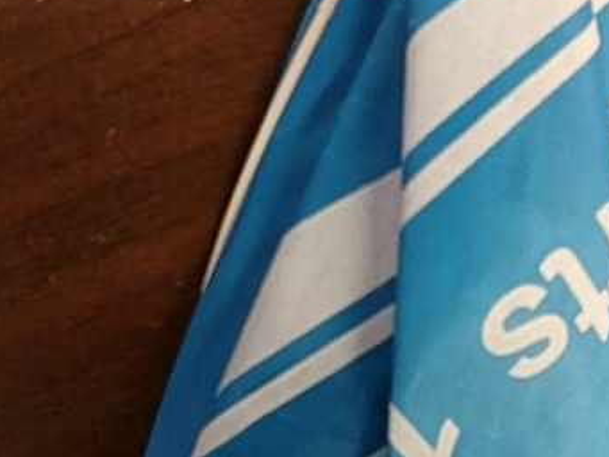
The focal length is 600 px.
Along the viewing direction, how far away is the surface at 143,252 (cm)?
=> Looks like 10.7 centimeters.
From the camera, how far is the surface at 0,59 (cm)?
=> About 10.4 centimeters.
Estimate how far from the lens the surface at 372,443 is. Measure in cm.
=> 9.8 centimeters or so.
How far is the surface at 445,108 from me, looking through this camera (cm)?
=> It's about 10.6 centimeters away.
